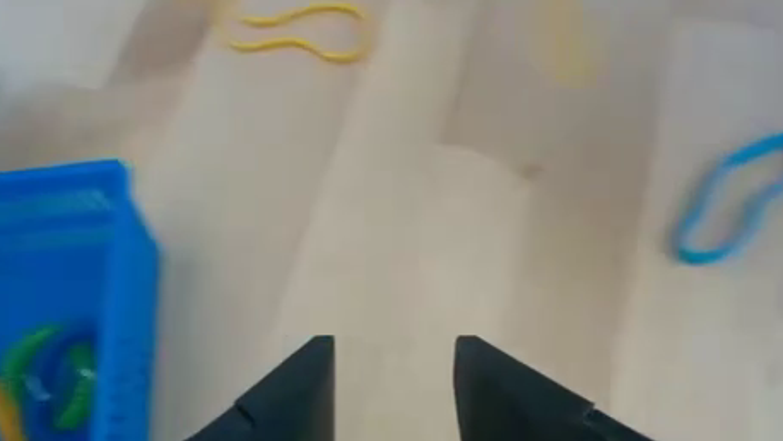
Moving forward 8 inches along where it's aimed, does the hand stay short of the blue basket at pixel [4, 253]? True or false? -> false
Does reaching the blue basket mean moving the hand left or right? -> left
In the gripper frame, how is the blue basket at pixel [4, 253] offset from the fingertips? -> left: 6.9 inches, then down: 1.2 inches, then forward: 6.1 inches
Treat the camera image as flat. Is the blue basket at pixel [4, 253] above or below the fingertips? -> above
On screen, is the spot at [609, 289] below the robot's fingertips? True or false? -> false
